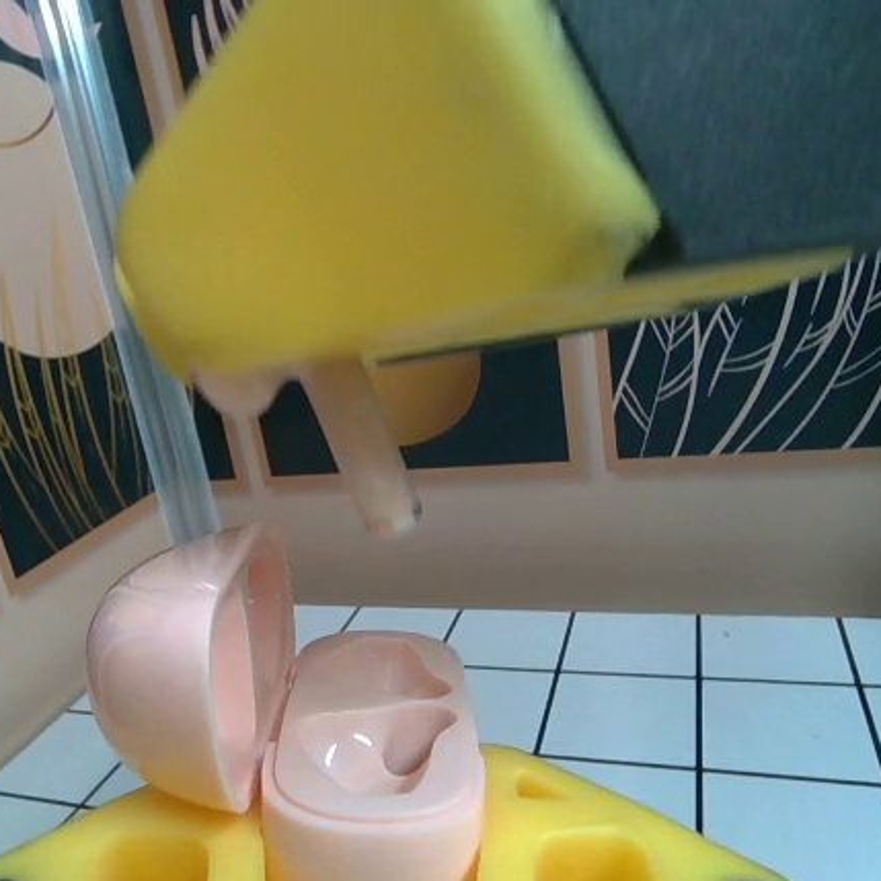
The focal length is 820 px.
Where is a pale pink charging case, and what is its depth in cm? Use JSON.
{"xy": [376, 781], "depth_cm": 7.3}
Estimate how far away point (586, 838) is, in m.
0.071
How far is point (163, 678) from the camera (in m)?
0.068
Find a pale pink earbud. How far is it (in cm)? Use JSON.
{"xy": [370, 454], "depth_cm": 9.1}
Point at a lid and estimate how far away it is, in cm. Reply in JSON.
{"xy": [183, 666], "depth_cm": 6.8}
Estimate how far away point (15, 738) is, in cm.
67.1
